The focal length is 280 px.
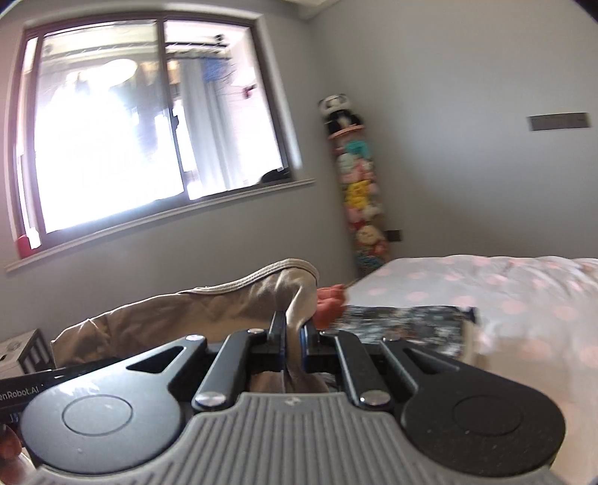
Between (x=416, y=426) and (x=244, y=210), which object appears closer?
(x=416, y=426)

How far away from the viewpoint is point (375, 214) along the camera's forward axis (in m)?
1.947

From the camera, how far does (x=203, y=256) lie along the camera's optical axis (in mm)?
1393

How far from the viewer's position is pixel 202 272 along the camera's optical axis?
1.389 metres

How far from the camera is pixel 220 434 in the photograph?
44 mm

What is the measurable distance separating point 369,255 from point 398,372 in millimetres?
2002

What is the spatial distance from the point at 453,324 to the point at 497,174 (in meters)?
1.431

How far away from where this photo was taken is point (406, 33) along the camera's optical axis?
4.461 feet

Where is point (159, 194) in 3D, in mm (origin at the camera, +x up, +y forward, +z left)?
(298, 1345, 717)

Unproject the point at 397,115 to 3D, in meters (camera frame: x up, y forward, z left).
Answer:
(0.934, 1.671, -0.710)

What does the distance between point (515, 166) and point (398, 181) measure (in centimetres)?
85.5

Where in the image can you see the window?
[150,123]

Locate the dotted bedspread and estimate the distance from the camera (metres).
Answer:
(523, 291), 0.580 metres

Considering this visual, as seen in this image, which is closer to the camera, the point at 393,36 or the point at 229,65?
the point at 393,36

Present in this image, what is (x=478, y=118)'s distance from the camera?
50.33 inches

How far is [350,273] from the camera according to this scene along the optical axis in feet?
6.978

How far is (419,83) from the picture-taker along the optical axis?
147.0 centimetres

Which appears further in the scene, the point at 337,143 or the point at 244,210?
the point at 337,143

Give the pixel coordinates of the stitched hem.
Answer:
[262,274]

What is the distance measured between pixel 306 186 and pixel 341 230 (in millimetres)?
440
